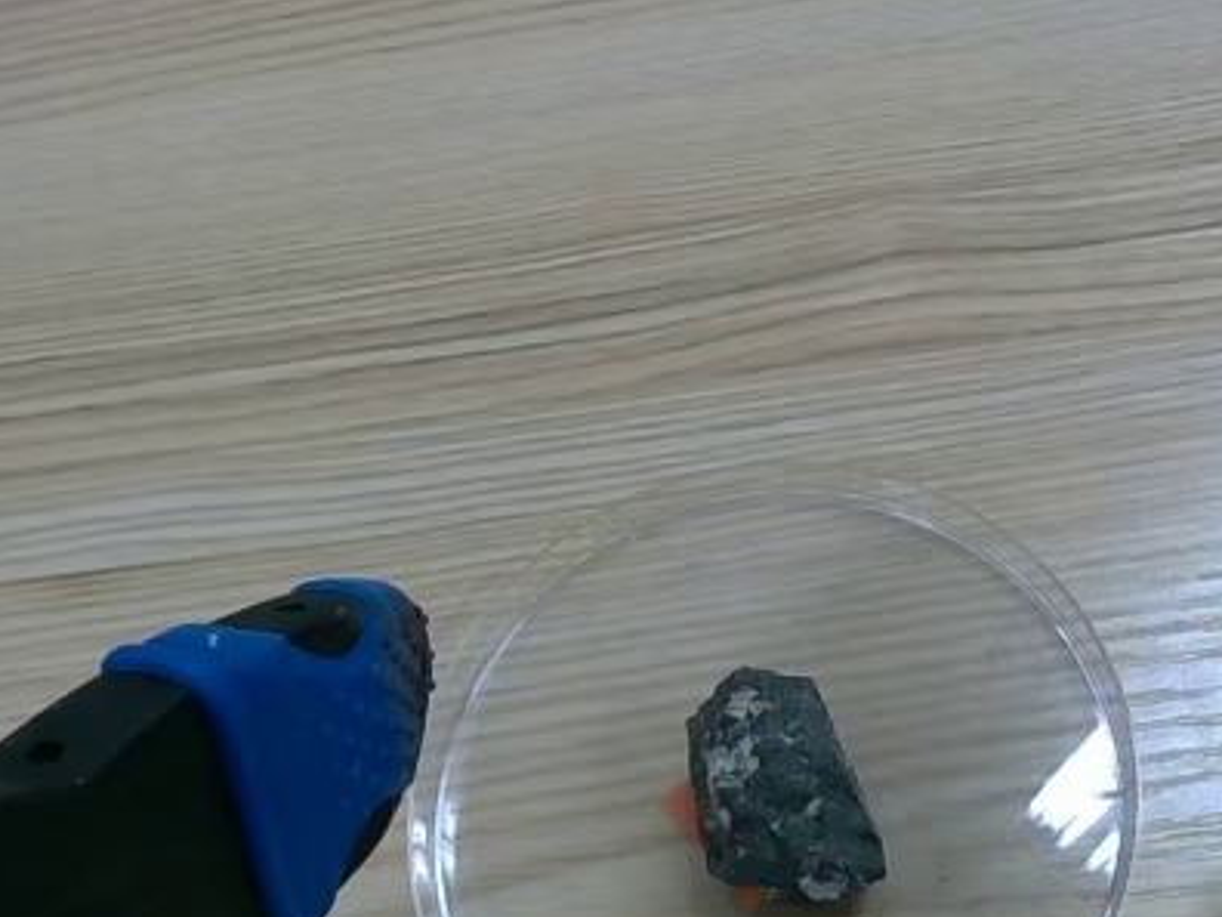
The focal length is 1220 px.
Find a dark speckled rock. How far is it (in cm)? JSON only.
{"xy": [788, 829], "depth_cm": 14.1}
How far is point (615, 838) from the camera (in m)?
0.164
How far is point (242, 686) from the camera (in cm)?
8.8
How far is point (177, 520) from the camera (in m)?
0.197
